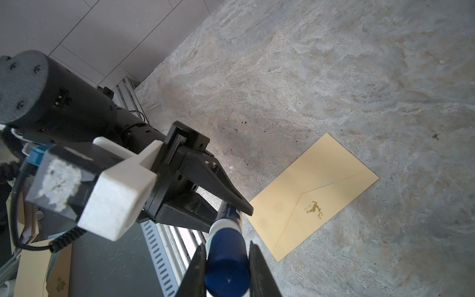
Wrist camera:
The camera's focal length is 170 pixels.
Question: Please state where the small gold deer emblem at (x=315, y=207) is relative to the camera as three numbers (x, y, z) in centimetres, using axes x right, y down, z forward.
Answer: [15.8, 8.1, 30.2]

Question: Using the camera axes x right, y down, z forward, what are the x, y, z coordinates of the envelope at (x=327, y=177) in centimetres?
Answer: [18.1, 3.1, 30.5]

